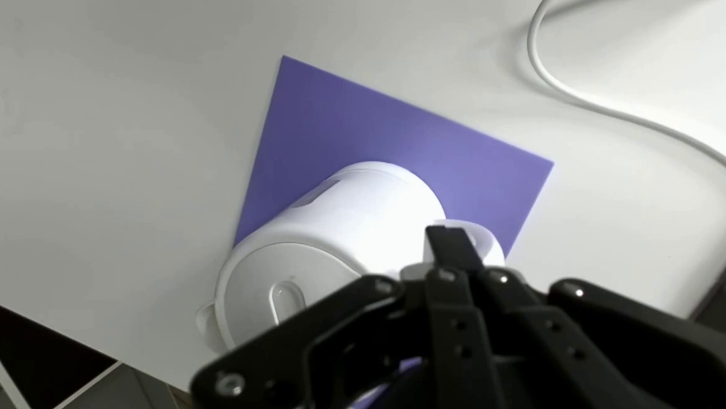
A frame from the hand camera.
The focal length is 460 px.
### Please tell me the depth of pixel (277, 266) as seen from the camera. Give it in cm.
26.9

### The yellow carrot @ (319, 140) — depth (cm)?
no yellow carrot in this image

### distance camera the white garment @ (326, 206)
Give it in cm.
not in the image

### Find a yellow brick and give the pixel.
not in view

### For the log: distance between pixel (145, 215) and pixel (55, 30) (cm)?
21.9

